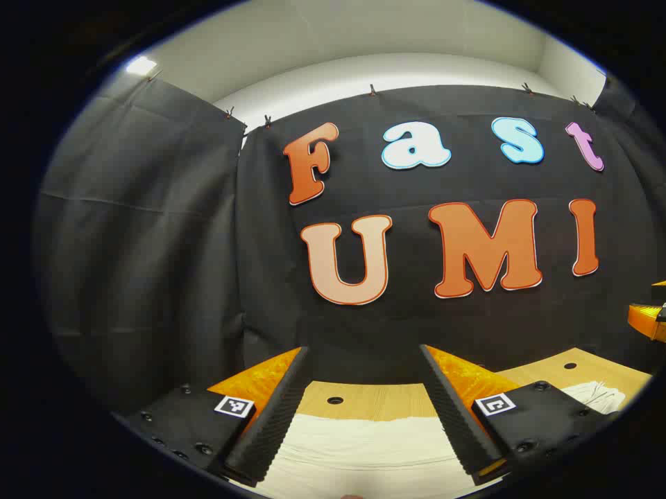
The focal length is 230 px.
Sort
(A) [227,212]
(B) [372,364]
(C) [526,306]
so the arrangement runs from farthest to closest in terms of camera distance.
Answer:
(A) [227,212], (B) [372,364], (C) [526,306]

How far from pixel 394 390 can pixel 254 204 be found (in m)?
0.879

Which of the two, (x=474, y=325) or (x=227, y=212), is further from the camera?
(x=227, y=212)

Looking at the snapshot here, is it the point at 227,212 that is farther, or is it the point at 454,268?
the point at 227,212

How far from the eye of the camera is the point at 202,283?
0.631 m

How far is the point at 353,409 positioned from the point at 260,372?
551 millimetres

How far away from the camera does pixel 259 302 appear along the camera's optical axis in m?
0.730

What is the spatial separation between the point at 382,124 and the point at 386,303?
29.30 inches

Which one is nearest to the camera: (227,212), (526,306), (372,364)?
(526,306)

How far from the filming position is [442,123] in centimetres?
60.3

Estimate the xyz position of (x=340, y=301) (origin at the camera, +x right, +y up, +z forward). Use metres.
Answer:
(0.023, -0.190, 0.691)

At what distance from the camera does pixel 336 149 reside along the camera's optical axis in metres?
0.763

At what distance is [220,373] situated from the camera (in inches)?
21.56

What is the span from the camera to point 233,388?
0.265ft

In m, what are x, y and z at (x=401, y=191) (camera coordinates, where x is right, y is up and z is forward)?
(0.211, 0.209, 0.653)

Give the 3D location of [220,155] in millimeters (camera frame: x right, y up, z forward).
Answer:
(-526, 481, 840)

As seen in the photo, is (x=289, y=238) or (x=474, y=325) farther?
(x=289, y=238)

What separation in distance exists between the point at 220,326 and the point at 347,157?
0.790m

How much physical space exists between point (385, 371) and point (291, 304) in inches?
16.81

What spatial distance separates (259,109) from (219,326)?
128.6 cm

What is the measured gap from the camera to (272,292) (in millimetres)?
743

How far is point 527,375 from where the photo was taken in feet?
1.231

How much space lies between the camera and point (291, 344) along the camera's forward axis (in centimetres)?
70.9
